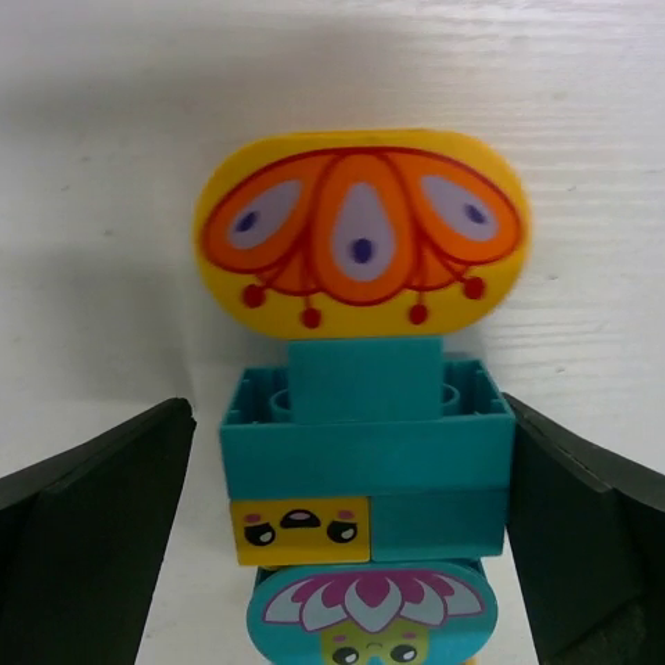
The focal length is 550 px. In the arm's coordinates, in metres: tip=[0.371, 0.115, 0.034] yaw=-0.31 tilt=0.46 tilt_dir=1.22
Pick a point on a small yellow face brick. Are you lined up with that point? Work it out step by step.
Small yellow face brick: pixel (299, 529)
Spot straight below the gripper: (338, 407)
Gap right in the picture ~ -0.008 m
Gap up in the picture ~ -0.014 m
Picture right, in the arm's axes = (cos(yaw), sin(yaw)) = (cos(-0.31), sin(-0.31)) = (0.952, -0.305)
Picture up, in the arm's axes = (-sin(yaw), cos(yaw)) = (0.305, 0.952)
Move = gap right * picture right + gap up * picture up = -0.008 * (0.952, -0.305) + (-0.014) * (0.305, 0.952) = (-0.012, -0.011) m
Target = tip + move = (0.371, 0.115) + (-0.012, -0.011) = (0.359, 0.104) m
Length of the move = sqrt((-0.012)**2 + (-0.011)**2) = 0.016 m
Lined up (within 0.02 m)? 0.016 < 0.02, so yes
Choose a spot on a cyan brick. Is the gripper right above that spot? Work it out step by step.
Cyan brick: pixel (369, 445)
Spot straight below the gripper: (338, 407)
Gap right in the picture ~ 0.008 m
Gap up in the picture ~ 0.009 m (measured in the arm's xy plane; from this camera angle, the point appears below the landing spot)
Picture right, in the arm's axes = (cos(yaw), sin(yaw)) = (cos(-0.31), sin(-0.31)) = (0.952, -0.305)
Picture up, in the arm's axes = (-sin(yaw), cos(yaw)) = (0.305, 0.952)
Move = gap right * picture right + gap up * picture up = 0.008 * (0.952, -0.305) + 0.009 * (0.305, 0.952) = (0.010, 0.006) m
Target = tip + move = (0.371, 0.115) + (0.010, 0.006) = (0.381, 0.121) m
Length of the move = sqrt(0.010**2 + 0.006**2) = 0.012 m
Lined up (within 0.02 m)? 0.012 < 0.02, so yes
